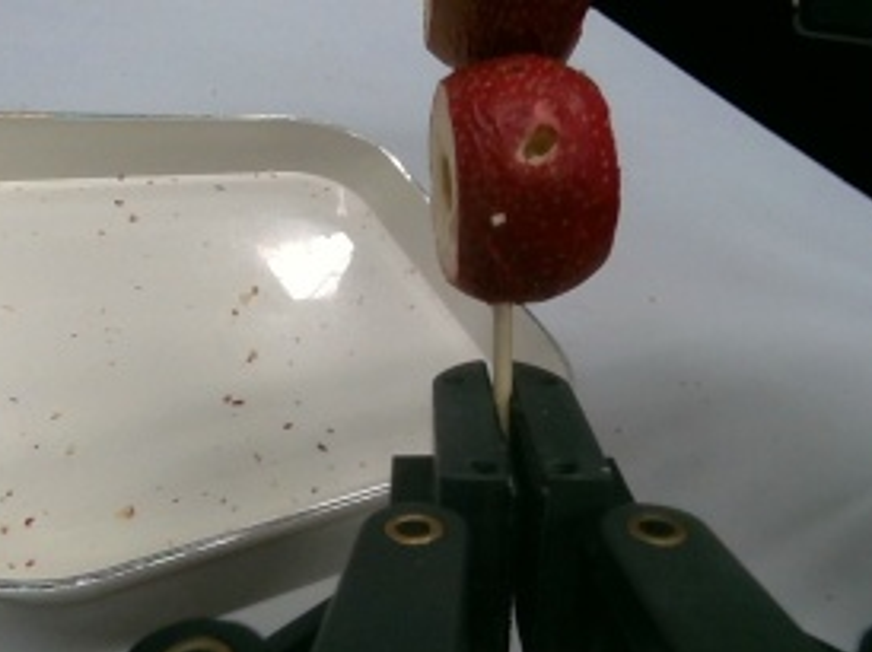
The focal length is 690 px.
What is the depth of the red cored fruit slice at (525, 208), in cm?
8.2
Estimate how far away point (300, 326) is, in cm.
18.8
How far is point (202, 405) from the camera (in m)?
0.160
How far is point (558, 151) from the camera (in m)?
0.079
